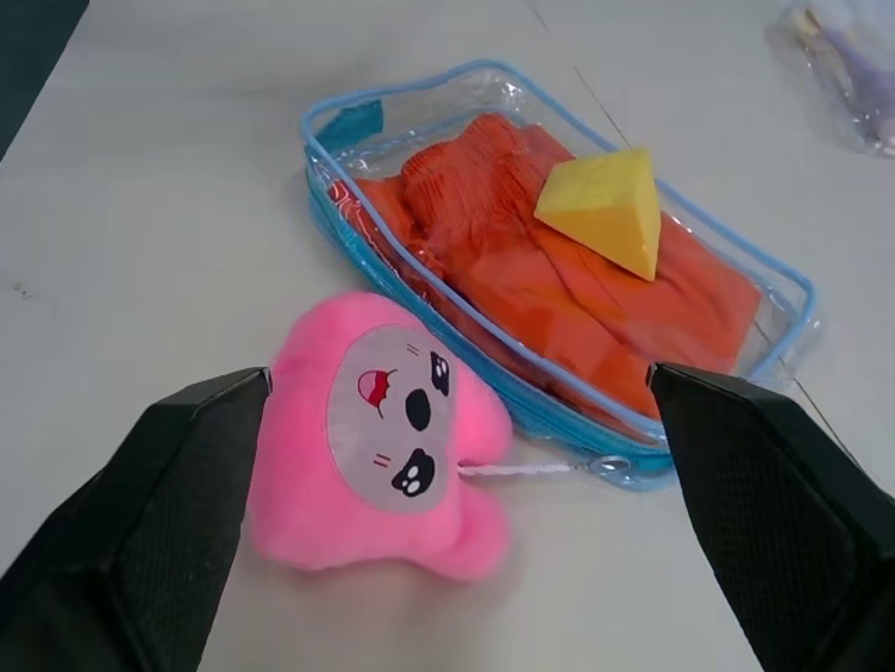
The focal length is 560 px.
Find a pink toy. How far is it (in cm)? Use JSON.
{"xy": [389, 438], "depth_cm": 16.2}
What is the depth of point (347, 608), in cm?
18.2
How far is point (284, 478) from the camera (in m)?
0.15
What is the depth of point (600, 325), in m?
0.25
